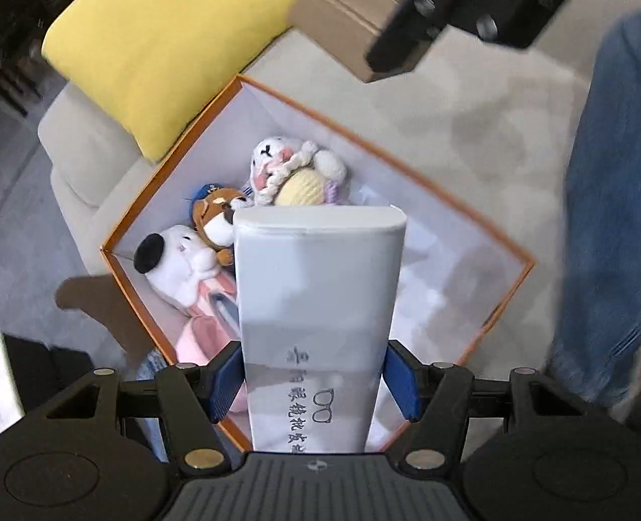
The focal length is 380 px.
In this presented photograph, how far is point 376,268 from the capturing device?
0.354 ft

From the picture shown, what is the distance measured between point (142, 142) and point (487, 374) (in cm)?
54.0

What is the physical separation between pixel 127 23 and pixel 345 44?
516 mm

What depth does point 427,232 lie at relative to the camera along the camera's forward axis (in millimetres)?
339

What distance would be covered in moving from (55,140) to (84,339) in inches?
27.47

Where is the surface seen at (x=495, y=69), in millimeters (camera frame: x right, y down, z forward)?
(223, -243, 400)

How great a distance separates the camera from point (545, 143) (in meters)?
0.350

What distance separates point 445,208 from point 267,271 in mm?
185

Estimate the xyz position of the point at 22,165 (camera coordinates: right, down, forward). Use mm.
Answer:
(-1847, -596, 1748)

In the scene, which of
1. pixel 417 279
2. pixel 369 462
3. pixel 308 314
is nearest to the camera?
pixel 369 462

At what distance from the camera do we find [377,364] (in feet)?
0.408

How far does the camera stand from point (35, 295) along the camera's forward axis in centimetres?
123.4

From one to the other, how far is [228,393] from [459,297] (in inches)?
10.46

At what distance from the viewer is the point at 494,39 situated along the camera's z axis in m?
0.101

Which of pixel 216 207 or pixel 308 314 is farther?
pixel 216 207

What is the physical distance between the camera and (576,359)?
275mm

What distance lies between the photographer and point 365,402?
0.130m

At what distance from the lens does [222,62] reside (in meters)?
0.495

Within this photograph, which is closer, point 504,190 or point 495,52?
point 504,190

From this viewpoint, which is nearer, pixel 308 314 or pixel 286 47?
pixel 308 314

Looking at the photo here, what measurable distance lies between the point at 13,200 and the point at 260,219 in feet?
7.695

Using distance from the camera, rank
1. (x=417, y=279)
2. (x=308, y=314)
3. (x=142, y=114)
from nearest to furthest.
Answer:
1. (x=308, y=314)
2. (x=417, y=279)
3. (x=142, y=114)

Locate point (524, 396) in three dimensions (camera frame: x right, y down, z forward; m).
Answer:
(0.050, 0.033, 0.078)
